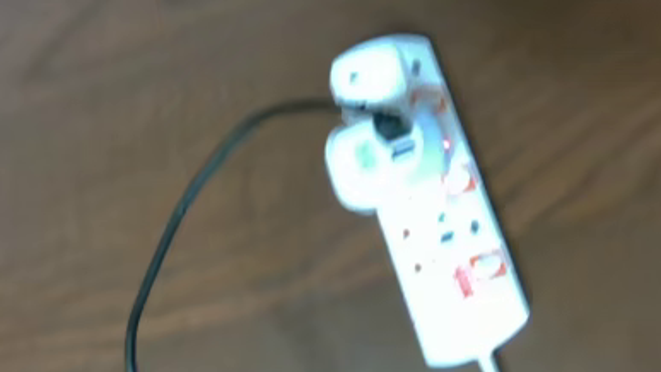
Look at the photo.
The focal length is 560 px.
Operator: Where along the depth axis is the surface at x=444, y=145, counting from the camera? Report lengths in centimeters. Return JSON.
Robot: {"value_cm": 32.1}
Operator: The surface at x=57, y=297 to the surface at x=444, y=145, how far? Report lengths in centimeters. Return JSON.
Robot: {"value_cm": 31.7}
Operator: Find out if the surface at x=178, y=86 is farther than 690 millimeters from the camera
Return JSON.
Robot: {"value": false}
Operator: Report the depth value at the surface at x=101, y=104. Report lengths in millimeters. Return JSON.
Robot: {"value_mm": 452}
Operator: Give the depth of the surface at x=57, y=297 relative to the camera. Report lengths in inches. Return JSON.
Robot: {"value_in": 17.0}
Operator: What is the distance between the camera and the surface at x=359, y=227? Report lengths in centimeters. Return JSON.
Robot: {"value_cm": 37.3}
